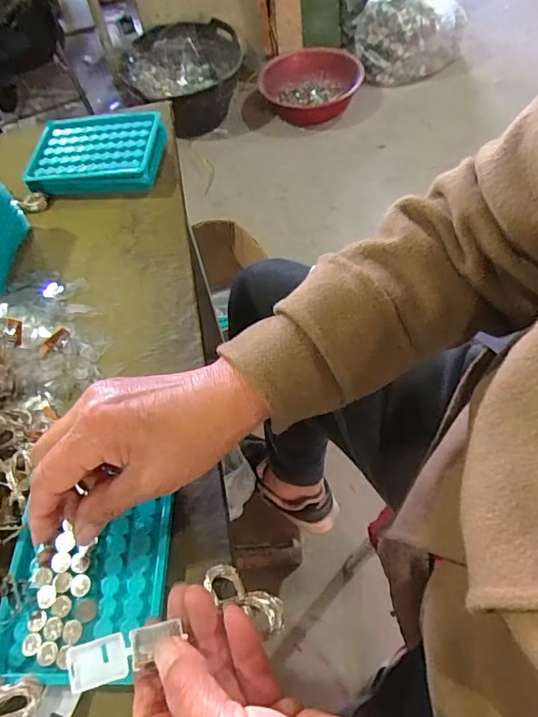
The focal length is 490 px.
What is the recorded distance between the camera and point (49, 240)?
46.4cm

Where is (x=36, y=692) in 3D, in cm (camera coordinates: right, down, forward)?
(-12.1, 17.4, 25.5)

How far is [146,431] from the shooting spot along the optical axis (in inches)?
10.03

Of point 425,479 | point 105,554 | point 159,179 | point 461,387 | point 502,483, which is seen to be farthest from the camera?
point 159,179

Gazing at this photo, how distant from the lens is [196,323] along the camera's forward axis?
39.9 cm

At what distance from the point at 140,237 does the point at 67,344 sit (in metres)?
0.126

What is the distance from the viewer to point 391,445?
1.583ft

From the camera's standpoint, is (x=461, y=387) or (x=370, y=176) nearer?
(x=461, y=387)

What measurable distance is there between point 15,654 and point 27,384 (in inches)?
7.16

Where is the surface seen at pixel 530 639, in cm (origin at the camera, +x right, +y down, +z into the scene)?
(10.1, 10.8, 18.9)

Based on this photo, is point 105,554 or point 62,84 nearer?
point 105,554

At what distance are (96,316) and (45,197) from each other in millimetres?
167

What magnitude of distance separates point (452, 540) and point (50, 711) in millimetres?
251

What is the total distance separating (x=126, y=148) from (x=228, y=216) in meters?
1.058

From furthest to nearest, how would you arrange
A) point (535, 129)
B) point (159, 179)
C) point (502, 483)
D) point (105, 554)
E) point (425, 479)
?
1. point (159, 179)
2. point (425, 479)
3. point (105, 554)
4. point (535, 129)
5. point (502, 483)

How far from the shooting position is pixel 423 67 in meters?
1.747

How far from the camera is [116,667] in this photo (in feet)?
0.763

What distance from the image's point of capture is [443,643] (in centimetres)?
32.2

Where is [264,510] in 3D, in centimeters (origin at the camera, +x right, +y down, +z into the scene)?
(-0.7, 24.7, 79.5)

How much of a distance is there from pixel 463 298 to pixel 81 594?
28.8 cm

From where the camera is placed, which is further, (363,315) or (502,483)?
(363,315)

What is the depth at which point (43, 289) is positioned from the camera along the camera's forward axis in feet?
1.388

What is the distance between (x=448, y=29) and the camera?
1.603m
